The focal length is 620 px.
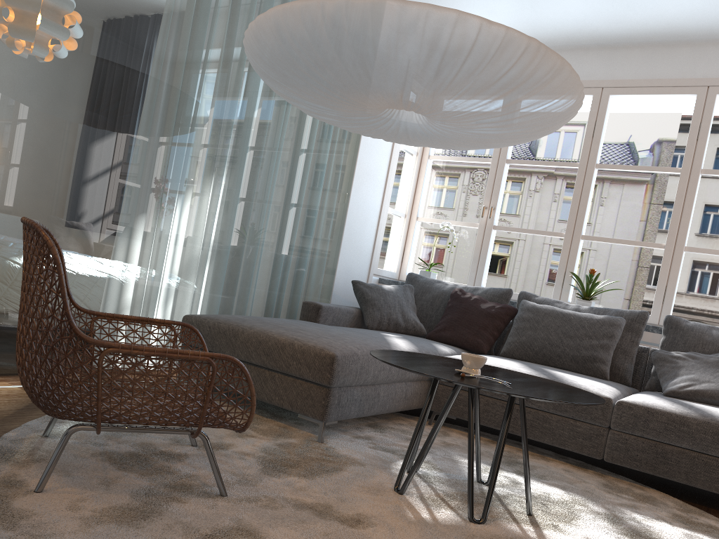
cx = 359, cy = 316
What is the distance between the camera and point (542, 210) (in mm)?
60643

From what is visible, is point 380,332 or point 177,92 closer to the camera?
point 177,92

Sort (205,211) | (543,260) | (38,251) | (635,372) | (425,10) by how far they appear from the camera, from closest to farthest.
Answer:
(38,251), (425,10), (205,211), (635,372), (543,260)

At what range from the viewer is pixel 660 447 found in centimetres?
286

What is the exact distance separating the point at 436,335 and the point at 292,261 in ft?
3.53

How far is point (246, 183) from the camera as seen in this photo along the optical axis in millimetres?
3625

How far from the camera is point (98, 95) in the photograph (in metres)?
2.76

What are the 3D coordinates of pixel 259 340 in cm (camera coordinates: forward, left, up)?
(287, 46, -11)

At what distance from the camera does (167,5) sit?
297 cm

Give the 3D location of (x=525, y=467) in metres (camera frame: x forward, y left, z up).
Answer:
(2.19, -0.58, -0.53)

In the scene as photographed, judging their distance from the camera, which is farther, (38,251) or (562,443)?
(562,443)

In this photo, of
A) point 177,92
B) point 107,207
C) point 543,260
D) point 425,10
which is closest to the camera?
point 425,10

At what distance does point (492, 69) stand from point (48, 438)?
1960 millimetres

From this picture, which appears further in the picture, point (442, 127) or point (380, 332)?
point (380, 332)

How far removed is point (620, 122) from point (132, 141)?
6125 cm

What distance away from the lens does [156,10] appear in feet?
9.60

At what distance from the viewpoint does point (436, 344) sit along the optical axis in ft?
12.7

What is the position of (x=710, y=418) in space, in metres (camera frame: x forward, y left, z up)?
(2.80, -1.58, -0.46)

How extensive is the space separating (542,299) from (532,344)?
44 centimetres

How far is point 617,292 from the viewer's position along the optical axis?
5598cm

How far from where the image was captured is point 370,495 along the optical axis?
210 centimetres

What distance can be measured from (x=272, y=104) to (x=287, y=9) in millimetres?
1537

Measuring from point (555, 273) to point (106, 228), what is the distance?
60.2m
